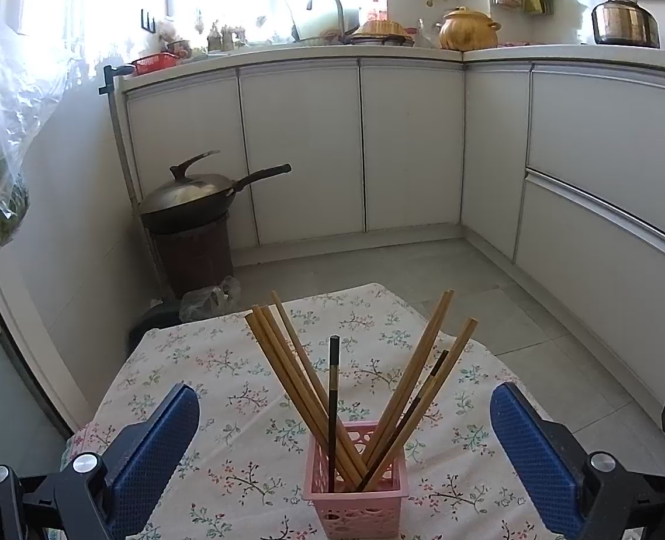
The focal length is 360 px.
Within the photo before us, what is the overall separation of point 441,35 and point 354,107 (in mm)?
462

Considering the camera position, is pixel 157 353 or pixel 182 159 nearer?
pixel 157 353

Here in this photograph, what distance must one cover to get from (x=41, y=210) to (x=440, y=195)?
51.40 inches

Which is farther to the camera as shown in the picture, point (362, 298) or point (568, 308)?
point (568, 308)

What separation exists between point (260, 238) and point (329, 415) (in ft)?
3.62

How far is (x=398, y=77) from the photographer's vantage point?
111.5 centimetres

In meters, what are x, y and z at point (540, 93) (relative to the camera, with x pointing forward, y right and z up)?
(0.782, 0.562, 0.493)

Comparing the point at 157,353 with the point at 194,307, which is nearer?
the point at 157,353

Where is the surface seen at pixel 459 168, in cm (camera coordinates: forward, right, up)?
(130.7, 48.8, 40.2)

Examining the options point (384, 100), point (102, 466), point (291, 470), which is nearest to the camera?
point (102, 466)

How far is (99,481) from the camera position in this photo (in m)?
0.06

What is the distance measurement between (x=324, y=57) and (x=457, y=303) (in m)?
0.91

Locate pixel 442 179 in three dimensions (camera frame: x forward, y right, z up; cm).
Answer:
(132.3, 42.3, 35.3)

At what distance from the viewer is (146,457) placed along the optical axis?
0.08 m

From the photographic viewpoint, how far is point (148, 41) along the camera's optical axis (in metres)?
1.17

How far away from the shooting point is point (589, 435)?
1.867 feet

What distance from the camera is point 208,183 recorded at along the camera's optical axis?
985 mm

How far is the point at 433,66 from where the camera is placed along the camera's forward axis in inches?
43.72

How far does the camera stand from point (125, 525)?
60mm

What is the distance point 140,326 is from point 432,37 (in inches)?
64.08

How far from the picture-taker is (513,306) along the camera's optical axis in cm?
102.0

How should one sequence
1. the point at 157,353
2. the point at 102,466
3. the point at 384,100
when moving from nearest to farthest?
the point at 102,466 < the point at 157,353 < the point at 384,100

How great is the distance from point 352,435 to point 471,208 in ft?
3.94
